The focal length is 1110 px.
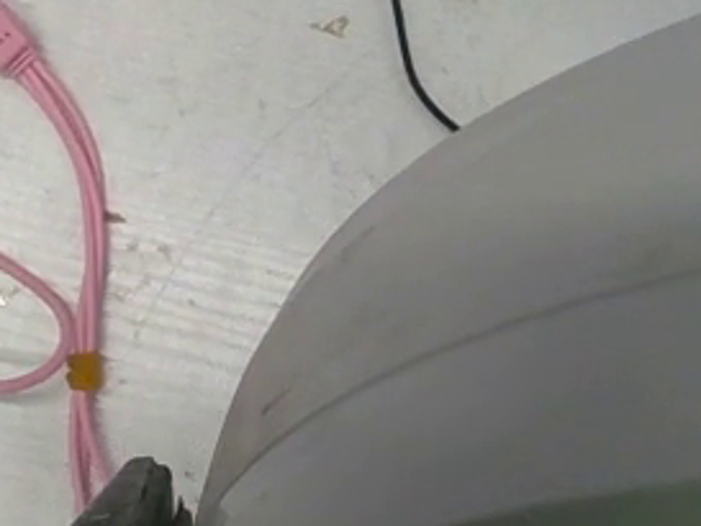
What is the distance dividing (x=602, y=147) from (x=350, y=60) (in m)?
0.272

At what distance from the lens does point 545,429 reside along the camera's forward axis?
79 millimetres

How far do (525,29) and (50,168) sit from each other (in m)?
0.154

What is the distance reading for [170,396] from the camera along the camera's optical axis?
337 mm

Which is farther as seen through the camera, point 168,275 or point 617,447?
point 168,275

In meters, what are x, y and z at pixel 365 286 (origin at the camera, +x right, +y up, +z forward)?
(0.001, -0.002, 0.097)

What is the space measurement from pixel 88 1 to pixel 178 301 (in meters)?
0.098

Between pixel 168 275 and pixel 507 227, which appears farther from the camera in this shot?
pixel 168 275

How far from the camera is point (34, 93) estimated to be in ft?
1.118

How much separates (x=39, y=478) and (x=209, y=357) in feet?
0.210

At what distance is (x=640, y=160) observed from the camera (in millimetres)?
84

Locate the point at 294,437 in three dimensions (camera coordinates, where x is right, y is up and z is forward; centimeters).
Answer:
(-0.5, -1.5, 9.6)

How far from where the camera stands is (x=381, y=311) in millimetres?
94

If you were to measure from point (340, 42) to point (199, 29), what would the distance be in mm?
44

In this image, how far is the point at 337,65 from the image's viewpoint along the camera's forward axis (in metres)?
0.353

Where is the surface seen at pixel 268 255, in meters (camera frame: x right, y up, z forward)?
(-0.026, 0.002, 0.344)

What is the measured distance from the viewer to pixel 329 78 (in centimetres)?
35.2

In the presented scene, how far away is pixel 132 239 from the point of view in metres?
0.341

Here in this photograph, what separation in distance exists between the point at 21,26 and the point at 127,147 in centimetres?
4.9

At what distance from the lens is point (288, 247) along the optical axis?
0.345m
